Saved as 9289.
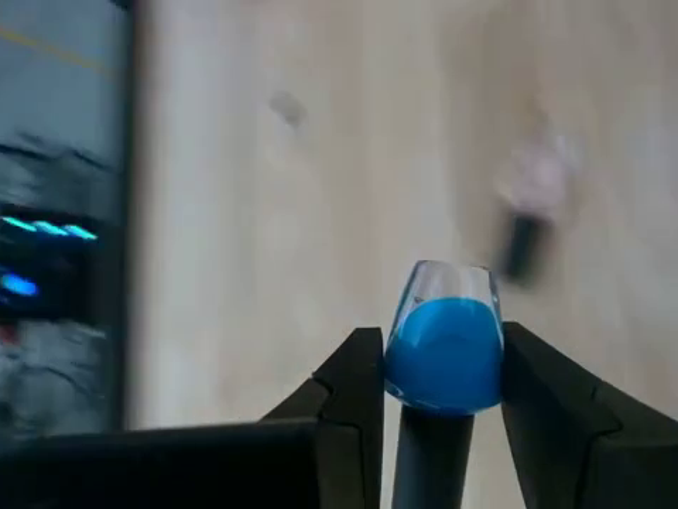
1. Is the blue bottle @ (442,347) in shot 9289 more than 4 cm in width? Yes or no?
no
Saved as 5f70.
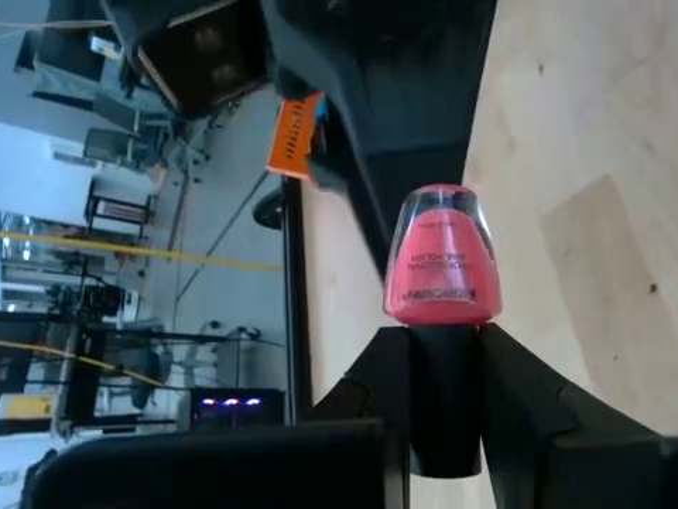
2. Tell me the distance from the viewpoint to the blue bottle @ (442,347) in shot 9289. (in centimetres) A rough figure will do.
9 cm
